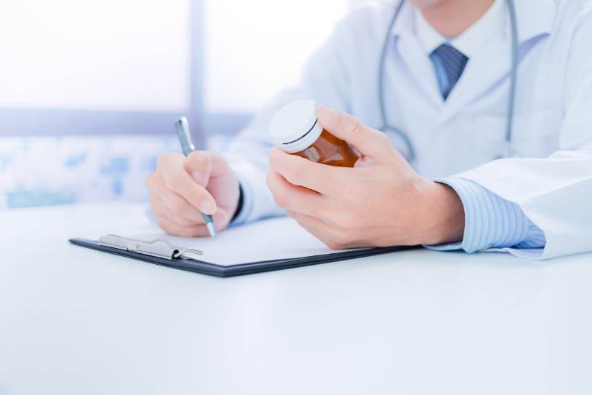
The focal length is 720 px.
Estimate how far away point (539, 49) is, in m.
0.949
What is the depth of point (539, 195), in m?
0.688
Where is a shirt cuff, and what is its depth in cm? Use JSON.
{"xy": [490, 220], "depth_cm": 69.8}
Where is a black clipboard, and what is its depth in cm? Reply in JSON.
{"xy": [237, 267], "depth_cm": 63.2}
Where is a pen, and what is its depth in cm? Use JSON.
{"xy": [187, 151], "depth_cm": 82.3}
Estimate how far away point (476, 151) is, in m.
1.012
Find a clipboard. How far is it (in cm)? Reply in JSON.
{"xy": [229, 249], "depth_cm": 71.5}
